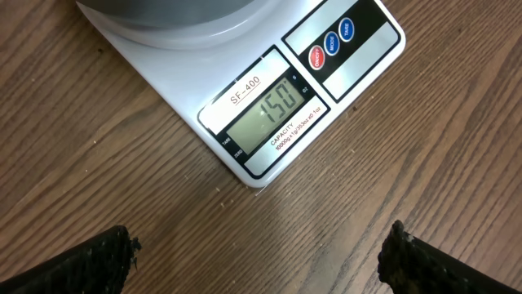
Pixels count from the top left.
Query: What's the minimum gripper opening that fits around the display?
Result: Around 2.0 centimeters across.
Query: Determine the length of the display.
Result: It measures roughly 5.1 centimeters.
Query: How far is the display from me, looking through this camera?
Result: About 16.8 centimeters from the camera.
